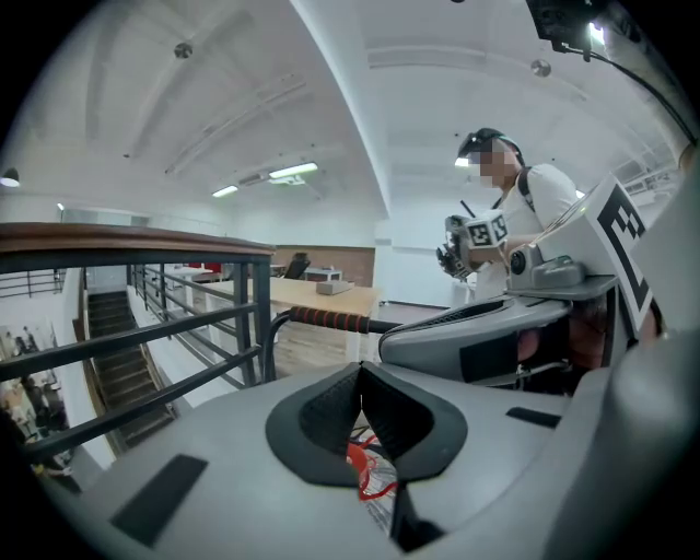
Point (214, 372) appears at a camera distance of 0.385 m.
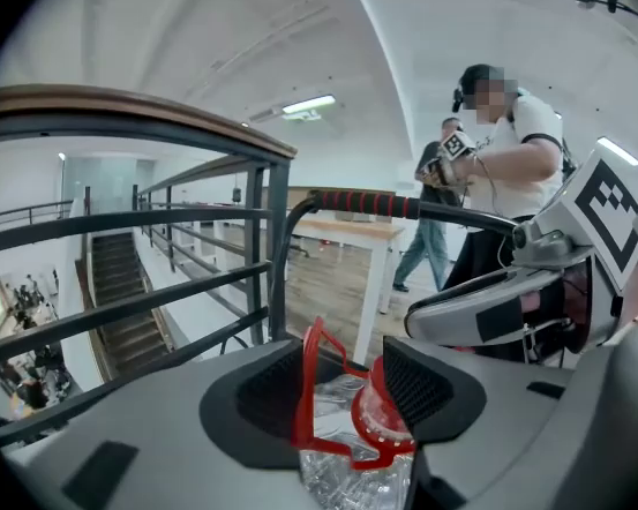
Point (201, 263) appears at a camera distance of 1.062 m.
